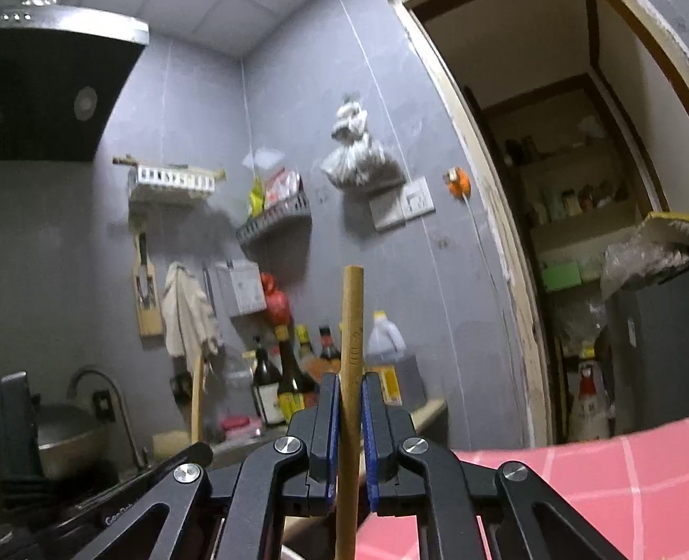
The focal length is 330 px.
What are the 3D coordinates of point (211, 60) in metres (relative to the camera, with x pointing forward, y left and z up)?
(1.145, 0.603, 1.011)

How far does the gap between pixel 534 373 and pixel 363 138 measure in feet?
2.35

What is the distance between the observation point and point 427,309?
78.5cm

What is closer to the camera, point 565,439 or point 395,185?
point 395,185

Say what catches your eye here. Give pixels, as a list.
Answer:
- pink checked cloth (612, 500)

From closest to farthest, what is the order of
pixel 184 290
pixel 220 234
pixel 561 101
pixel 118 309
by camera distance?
pixel 118 309
pixel 184 290
pixel 220 234
pixel 561 101

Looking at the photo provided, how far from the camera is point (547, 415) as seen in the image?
0.61 meters

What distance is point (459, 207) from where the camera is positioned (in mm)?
728

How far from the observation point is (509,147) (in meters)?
1.75

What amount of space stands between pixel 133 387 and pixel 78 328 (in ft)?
0.68

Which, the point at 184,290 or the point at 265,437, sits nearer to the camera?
the point at 265,437

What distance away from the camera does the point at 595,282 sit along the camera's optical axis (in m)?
1.45

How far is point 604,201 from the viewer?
1.42 m

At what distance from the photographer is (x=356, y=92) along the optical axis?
89.4 cm

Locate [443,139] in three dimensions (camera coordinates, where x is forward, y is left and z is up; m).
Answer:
(0.743, -0.248, 0.358)

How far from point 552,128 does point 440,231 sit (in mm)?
1603

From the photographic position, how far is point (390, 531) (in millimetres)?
265

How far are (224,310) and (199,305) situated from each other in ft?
0.36
